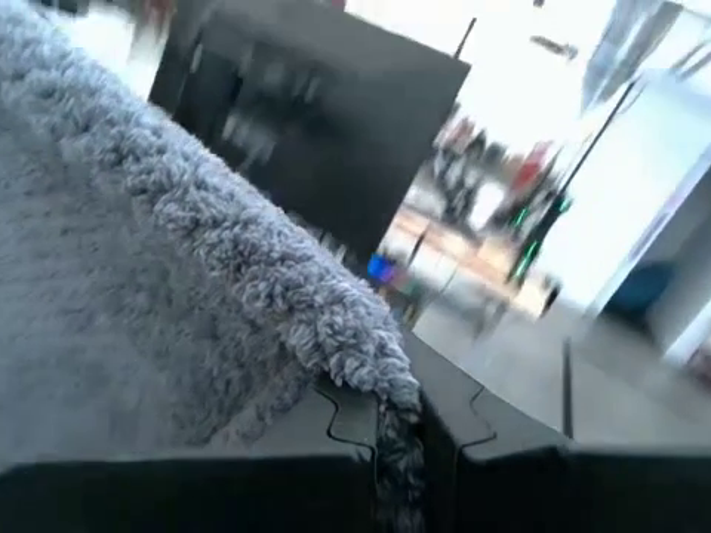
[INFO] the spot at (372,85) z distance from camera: 94.9cm
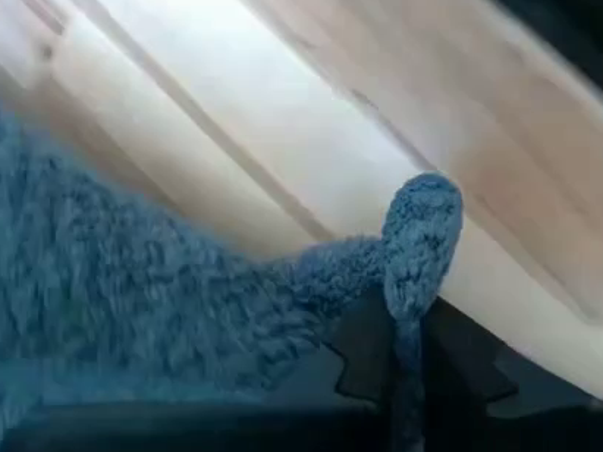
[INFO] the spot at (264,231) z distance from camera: 16.4cm
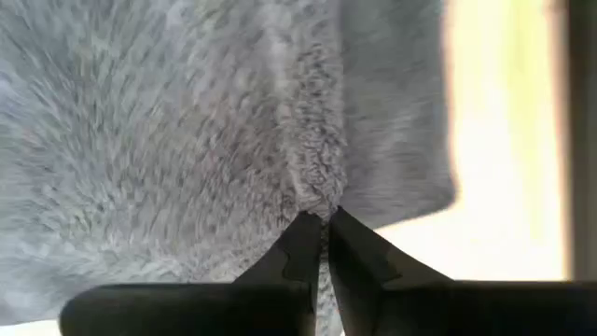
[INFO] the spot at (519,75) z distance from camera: 13.2cm
